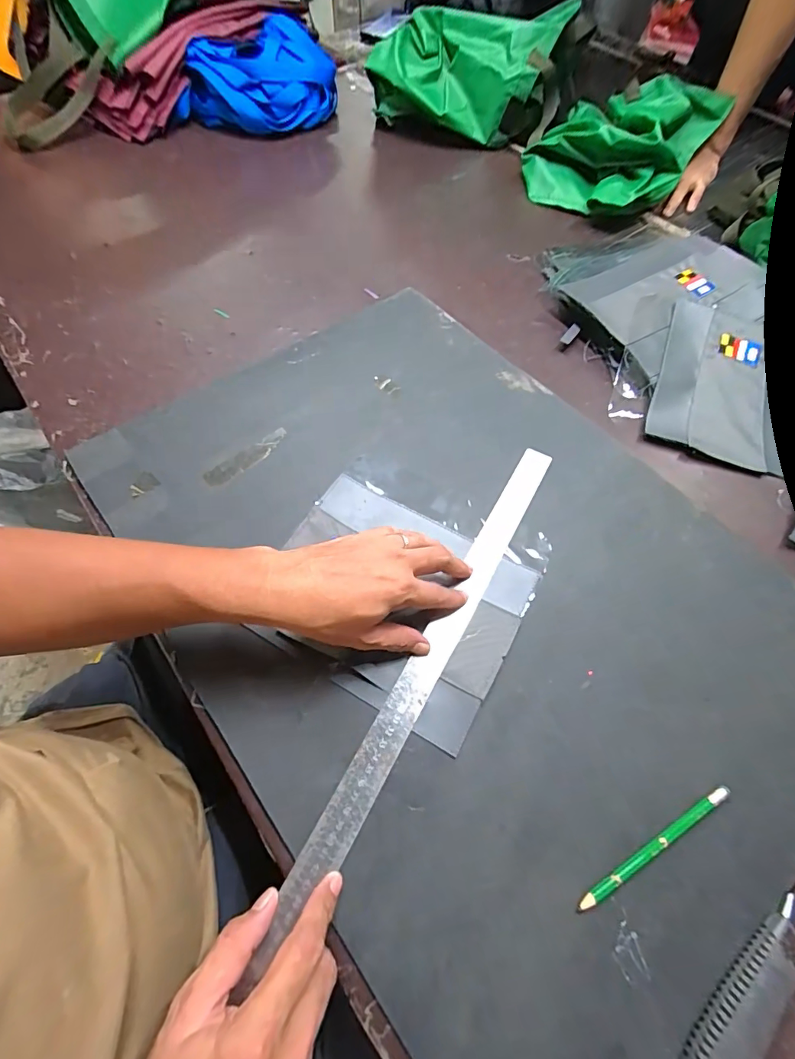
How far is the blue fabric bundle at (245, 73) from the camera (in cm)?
82.8
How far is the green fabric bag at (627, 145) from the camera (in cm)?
73.8
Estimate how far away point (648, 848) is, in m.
0.309
